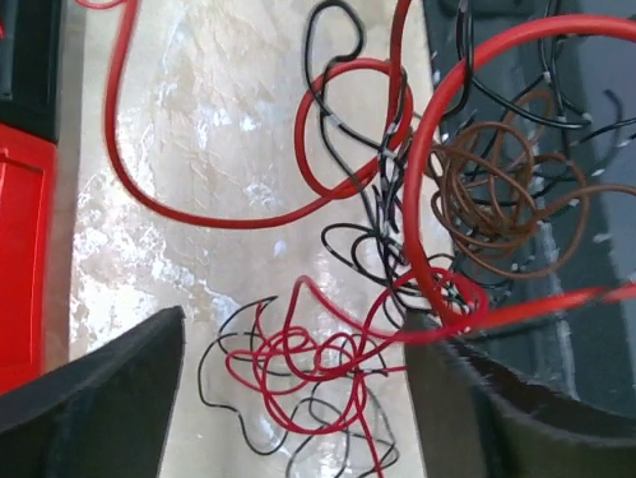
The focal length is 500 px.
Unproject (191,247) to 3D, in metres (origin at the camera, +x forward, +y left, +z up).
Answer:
(0.274, 0.070, -0.005)

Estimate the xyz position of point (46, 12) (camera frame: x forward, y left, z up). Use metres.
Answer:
(0.248, 0.136, 0.114)

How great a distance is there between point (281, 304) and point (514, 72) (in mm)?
224

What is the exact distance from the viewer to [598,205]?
1.081 feet

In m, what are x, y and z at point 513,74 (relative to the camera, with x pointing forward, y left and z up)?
(0.337, -0.133, 0.112)

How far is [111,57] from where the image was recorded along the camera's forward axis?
28.5 cm

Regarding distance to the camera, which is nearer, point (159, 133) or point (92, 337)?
point (92, 337)

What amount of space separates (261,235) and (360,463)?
0.450 feet

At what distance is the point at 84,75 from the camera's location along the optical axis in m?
0.280

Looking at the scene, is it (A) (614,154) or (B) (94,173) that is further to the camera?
(A) (614,154)

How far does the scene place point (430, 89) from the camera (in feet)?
1.077

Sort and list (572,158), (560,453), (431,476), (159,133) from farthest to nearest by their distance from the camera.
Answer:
(572,158), (159,133), (431,476), (560,453)

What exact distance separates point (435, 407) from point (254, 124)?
0.221 meters

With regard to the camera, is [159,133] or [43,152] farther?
[159,133]

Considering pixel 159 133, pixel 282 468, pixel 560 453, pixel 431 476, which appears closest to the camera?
pixel 560 453

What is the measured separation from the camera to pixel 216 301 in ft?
0.889

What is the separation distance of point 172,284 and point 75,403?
18.8cm

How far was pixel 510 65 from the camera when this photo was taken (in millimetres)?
339

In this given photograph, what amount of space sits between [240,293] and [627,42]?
13.20 inches

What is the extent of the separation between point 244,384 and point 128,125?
0.158 meters

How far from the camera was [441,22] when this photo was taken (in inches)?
13.30

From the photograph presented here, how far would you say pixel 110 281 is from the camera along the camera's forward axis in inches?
10.29

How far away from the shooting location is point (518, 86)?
0.337 m
